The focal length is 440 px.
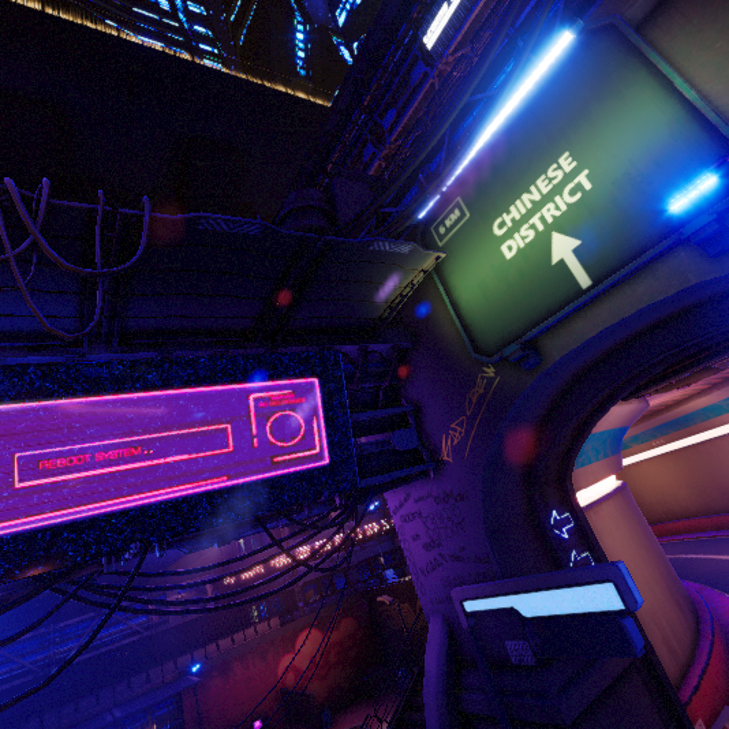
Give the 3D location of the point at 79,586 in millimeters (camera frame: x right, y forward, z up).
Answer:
(-6195, 9607, -4781)

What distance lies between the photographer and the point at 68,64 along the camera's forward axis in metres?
52.7

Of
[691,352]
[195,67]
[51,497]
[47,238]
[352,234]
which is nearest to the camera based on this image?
[47,238]

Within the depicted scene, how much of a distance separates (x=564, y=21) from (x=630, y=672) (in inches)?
765

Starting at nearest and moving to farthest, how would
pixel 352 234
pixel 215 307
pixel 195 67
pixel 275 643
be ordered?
pixel 215 307, pixel 352 234, pixel 275 643, pixel 195 67

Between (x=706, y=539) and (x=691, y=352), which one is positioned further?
(x=706, y=539)

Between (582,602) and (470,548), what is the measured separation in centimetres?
542

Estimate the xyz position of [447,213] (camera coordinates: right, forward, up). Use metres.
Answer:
(2.70, 14.20, 5.01)

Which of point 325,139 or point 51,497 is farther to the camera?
point 325,139

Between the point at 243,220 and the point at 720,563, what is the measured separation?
1656 inches

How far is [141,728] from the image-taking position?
25683 mm

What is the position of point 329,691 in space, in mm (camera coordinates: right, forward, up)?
(-2446, 31226, -22245)

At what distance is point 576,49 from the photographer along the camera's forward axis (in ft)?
34.5

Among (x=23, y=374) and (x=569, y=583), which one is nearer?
(x=23, y=374)

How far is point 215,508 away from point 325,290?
640cm

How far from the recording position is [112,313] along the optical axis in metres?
9.96

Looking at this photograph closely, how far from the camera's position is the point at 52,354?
32.2ft

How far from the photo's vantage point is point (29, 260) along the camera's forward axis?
7871 mm

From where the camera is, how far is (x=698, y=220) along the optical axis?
344 inches

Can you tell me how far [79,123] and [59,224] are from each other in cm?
6785

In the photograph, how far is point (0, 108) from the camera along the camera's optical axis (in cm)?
5128

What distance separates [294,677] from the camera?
3048cm

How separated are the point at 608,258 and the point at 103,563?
13434mm
